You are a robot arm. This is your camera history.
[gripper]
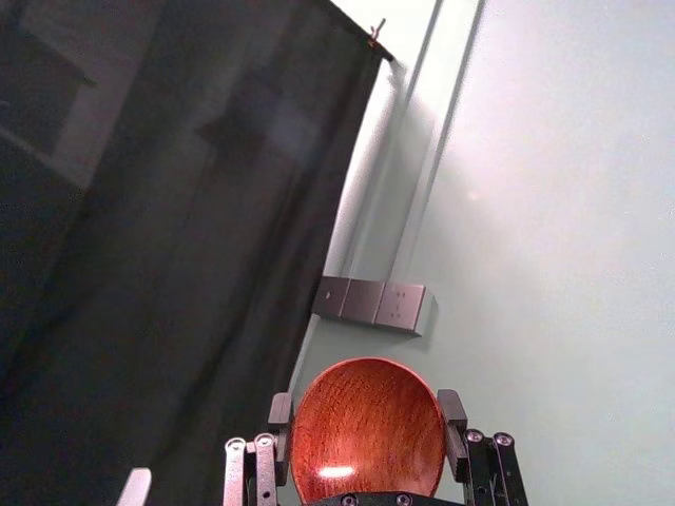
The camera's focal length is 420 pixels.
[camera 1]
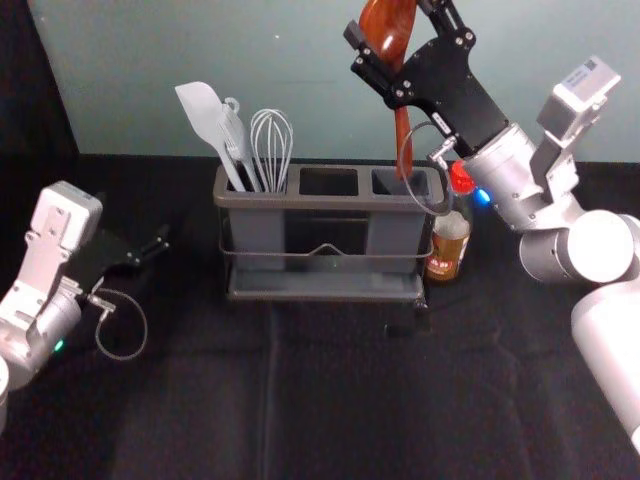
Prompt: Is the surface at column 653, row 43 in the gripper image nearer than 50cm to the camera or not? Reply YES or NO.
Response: NO

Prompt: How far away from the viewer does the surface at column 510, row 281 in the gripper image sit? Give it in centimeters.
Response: approximately 69.4cm

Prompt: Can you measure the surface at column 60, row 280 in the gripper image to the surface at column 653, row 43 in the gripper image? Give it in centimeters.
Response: approximately 108.5cm

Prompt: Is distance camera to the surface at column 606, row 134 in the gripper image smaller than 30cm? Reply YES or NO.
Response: NO

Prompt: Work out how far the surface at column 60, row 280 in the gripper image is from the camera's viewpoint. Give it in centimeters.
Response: approximately 67.8cm

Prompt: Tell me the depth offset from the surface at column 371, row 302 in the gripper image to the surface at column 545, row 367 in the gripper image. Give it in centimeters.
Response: approximately -18.4cm

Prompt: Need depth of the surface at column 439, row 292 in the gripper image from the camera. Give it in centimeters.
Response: approximately 76.5cm

